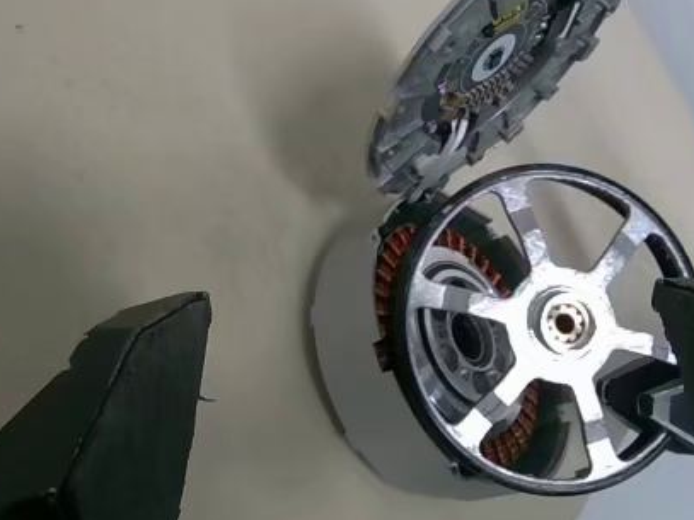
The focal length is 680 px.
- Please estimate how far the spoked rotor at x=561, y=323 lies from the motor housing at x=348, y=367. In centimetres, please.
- 5.6 centimetres.
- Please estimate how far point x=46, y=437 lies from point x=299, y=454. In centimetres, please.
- 10.8 centimetres.
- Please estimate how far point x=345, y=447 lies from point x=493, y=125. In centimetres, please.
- 9.7 centimetres.
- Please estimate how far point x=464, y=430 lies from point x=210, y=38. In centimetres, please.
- 12.9 centimetres.
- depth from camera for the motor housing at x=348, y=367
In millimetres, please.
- 176 millimetres.
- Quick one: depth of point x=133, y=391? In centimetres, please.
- 7.4 centimetres.
